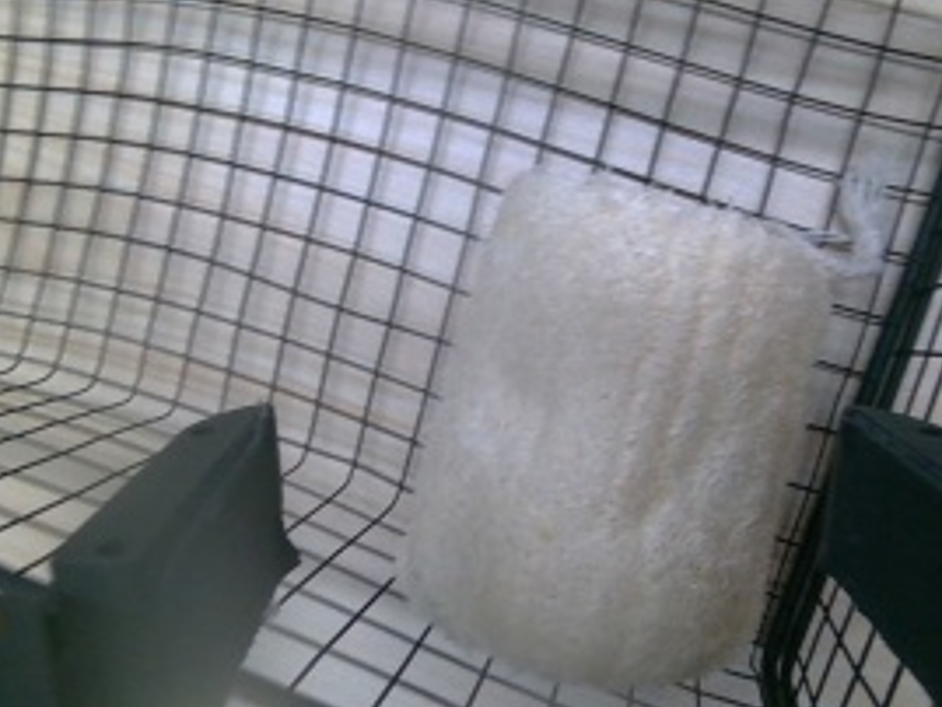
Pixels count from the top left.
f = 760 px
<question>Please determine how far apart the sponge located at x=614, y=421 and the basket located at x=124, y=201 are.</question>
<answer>15.9 centimeters.</answer>
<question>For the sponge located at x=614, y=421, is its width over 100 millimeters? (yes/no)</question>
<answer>No.</answer>
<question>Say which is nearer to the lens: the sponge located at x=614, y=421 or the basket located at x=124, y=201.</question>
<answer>The sponge.</answer>
